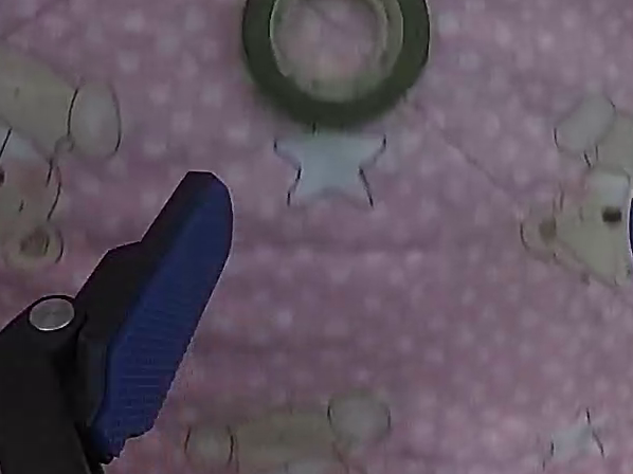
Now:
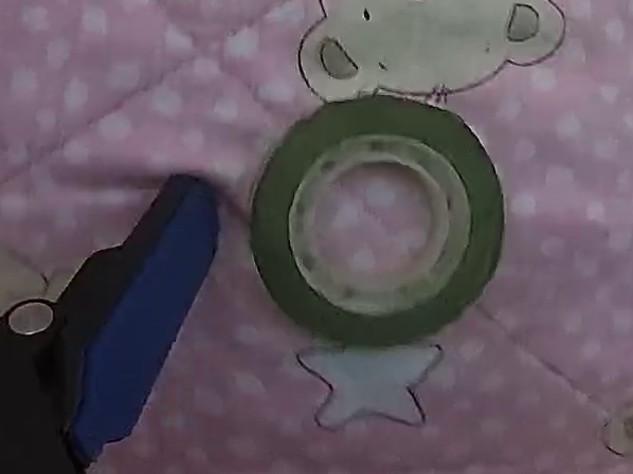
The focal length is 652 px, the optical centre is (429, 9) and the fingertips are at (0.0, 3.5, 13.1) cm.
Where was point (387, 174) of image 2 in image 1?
out of view
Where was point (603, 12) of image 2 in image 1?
out of view
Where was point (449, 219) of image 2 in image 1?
[389, 31]
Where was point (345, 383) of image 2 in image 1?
[311, 165]
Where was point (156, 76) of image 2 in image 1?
out of view
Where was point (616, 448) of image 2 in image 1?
[533, 246]
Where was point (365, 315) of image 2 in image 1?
[327, 102]
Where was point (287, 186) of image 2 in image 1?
[267, 2]
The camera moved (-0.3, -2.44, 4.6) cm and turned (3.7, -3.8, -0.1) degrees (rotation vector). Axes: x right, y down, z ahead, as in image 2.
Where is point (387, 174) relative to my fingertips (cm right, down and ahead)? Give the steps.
In image 1: out of view, so can't triangulate
Depth by eye ≈ 12.1 cm
Right of the camera = (x - centre x) × depth / focal length = (387 - 429) × 12.1 / 652 = -0.8 cm
Down from the camera = (y - centre y) × depth / focal length = (174 - 9) × 12.1 / 652 = 3.1 cm
From the fingertips = (right, down, depth) - fingertips = (-0.8, 3.1, 12.1) - (0.0, 3.5, 13.1) = (-0.8, -0.4, -1.0) cm
If I closed now, would that point be between the fingertips? yes
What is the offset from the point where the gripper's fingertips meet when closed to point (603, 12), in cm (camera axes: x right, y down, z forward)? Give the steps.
In image 1: out of view, so can't triangulate
Depth by eye ≈ 13.9 cm
Right of the camera = (x - centre x) × depth / focal length = (603 - 429) × 13.9 / 652 = 3.7 cm
Down from the camera = (y - centre y) × depth / focal length = (12 - 9) × 13.9 / 652 = 0.1 cm
From the fingertips = (right, down, depth) - fingertips = (3.7, 0.1, 13.9) - (0.0, 3.5, 13.1) = (3.7, -3.4, 0.8) cm
If I closed now, would that point be between the fingertips? no
